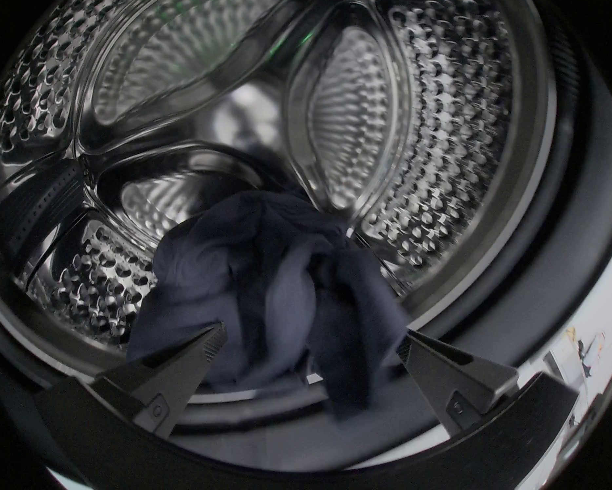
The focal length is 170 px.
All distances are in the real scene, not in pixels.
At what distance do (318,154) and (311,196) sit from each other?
0.203 ft

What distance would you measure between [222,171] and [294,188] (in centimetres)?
9.6

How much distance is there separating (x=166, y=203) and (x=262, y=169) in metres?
0.149

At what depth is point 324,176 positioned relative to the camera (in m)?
0.246

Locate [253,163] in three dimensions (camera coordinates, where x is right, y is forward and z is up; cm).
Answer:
(-6.4, 18.9, 9.9)

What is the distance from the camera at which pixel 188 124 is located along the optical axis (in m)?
0.134

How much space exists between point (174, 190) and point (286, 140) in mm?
163

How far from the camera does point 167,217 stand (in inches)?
8.24

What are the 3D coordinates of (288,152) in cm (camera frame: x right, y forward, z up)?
(-2.1, 19.0, 11.3)

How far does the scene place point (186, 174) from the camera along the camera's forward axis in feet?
0.583

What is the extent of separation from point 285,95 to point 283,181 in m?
0.104

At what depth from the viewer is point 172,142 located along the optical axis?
0.141 m

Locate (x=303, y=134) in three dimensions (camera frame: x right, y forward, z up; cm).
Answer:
(-0.3, 18.4, 13.4)

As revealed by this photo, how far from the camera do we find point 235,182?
7.82 inches

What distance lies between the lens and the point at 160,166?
0.157m

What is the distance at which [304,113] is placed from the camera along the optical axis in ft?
0.550

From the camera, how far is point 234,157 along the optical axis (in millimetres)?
178

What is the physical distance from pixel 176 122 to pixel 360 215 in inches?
12.10
